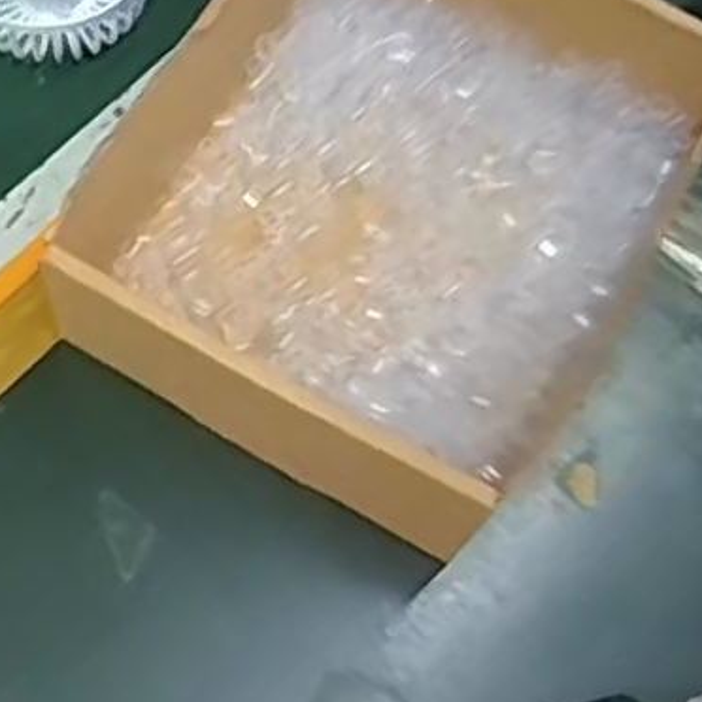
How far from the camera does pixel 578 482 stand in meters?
0.459

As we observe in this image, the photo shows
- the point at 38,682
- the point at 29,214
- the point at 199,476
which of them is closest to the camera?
the point at 38,682

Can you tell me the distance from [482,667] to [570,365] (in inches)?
4.57

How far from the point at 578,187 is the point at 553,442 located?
9.7 cm

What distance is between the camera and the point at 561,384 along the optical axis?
1.498 ft

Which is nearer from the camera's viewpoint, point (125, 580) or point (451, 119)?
point (125, 580)

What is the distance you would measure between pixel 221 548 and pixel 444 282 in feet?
0.431

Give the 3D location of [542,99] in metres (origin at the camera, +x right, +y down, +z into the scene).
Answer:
(0.073, -0.097, 0.491)

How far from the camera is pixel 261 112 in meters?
0.487

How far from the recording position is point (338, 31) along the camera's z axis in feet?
1.616

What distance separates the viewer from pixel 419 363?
447 millimetres

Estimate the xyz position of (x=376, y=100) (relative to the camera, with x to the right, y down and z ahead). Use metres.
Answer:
(0.009, -0.098, 0.493)

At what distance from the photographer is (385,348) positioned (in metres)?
0.452

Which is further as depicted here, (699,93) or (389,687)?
(699,93)

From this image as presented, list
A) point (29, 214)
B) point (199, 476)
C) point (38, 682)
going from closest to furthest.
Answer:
point (38, 682)
point (199, 476)
point (29, 214)

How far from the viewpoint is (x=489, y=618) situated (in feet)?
1.407

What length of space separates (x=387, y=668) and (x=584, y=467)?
4.25 inches

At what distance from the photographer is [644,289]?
0.482 meters

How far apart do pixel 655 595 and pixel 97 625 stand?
0.199m

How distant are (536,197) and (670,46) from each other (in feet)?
0.228

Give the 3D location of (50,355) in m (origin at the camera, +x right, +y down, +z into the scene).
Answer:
(-0.112, 0.002, 0.447)

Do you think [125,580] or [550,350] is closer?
[125,580]

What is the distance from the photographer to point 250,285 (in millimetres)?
462
